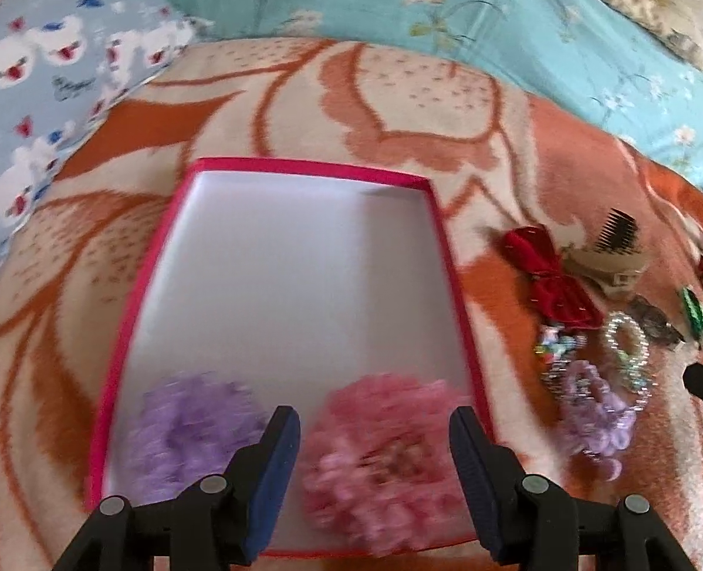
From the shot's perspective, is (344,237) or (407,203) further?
(407,203)

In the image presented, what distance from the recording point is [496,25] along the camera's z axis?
1.296 ft

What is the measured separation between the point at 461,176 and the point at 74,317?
15.13 inches

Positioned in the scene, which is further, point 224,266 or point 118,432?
point 224,266

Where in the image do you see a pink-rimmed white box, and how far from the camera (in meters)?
(303,166), 0.302 meters

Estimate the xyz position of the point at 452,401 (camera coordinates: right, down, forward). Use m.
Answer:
(0.051, 0.058, 0.172)

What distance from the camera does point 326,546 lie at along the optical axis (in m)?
0.139

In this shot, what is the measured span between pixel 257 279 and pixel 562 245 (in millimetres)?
324

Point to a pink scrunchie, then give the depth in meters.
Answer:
(379, 465), 0.149 meters

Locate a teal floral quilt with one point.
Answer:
(450,2)

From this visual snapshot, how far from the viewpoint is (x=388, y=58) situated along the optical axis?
423 millimetres

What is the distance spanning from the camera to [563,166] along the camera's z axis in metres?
0.431

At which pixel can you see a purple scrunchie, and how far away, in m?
(189, 442), 0.143 m

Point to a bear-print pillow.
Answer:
[10,107]

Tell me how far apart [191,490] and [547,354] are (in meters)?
0.276

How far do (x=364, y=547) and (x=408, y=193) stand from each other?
278 millimetres

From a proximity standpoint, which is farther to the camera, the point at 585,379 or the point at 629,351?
the point at 629,351

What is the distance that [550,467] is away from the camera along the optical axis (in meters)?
0.194

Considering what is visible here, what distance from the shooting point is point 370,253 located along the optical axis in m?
0.276

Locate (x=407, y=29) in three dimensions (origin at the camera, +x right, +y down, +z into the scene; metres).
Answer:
(0.072, -0.371, 0.422)

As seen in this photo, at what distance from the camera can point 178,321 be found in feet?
0.700

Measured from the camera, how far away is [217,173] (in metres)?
0.296
